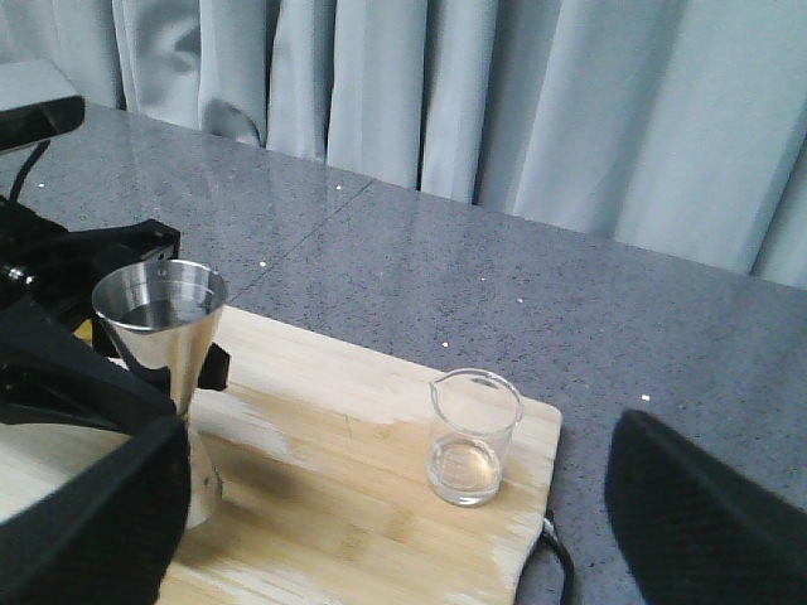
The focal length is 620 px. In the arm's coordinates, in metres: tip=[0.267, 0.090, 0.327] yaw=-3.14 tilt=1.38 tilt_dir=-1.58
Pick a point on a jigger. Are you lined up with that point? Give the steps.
Jigger: pixel (158, 308)
Spot straight below the gripper: below the picture
Error right in the picture ≈ -0.093 m
Error up in the picture ≈ 0.119 m
Picture right, in the arm's axes = (cos(yaw), sin(yaw)) = (cos(-3.14), sin(-3.14)) = (-1.000, -0.002)
Picture up, in the arm's axes = (-sin(yaw), cos(yaw)) = (0.002, -1.000)
Move = error right · picture right + error up · picture up = -0.093 · (-1.000, -0.002) + 0.119 · (0.002, -1.000) = (0.093, -0.119) m
Goal = tip + move = (0.267, 0.090) + (0.093, -0.119) = (0.360, -0.029) m
Length of the move = √(0.093² + (-0.119)²) = 0.151 m
Lined up (within 0.02 m)? 0.151 ≥ 0.02, so no
